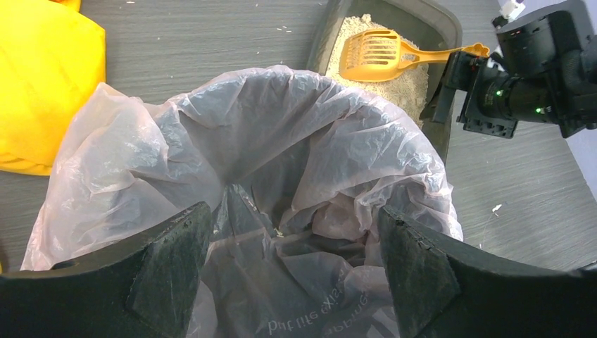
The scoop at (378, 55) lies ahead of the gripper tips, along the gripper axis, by 40 cm.
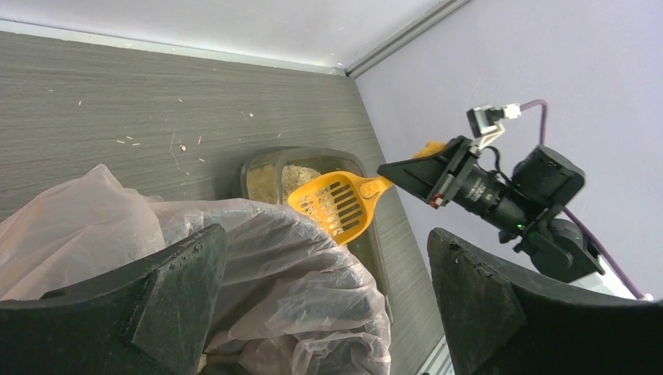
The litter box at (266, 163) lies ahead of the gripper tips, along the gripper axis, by 25 cm.
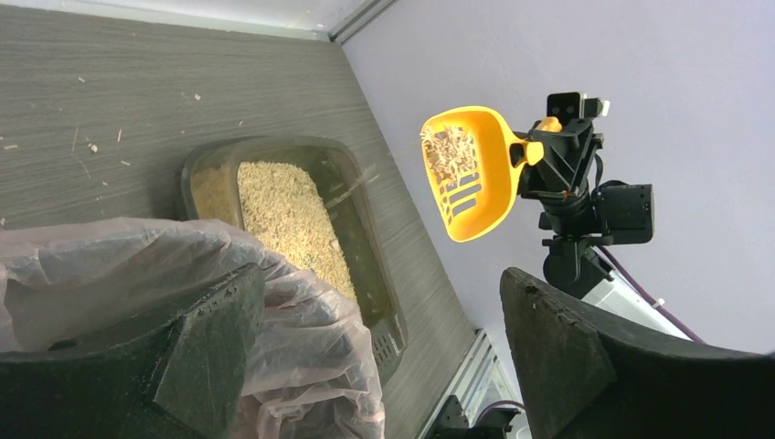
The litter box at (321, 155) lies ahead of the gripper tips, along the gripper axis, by 36 cm.
